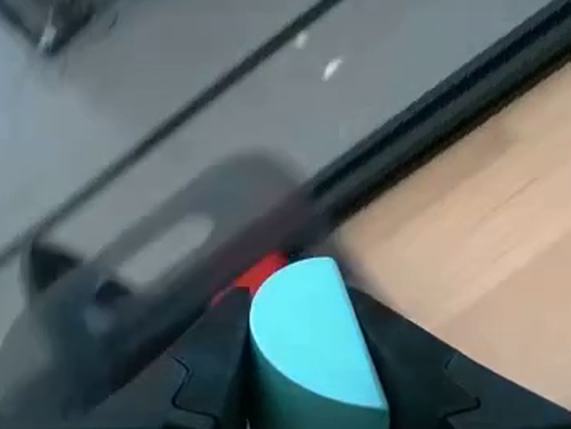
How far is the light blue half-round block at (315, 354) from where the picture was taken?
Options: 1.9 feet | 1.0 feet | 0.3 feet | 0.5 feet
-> 0.3 feet
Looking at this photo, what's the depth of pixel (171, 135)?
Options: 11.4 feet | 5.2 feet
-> 5.2 feet
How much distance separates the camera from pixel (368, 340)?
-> 0.3 feet
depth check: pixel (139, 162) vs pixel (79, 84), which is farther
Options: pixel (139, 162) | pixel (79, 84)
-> pixel (79, 84)
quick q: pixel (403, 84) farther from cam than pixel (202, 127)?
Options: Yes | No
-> No
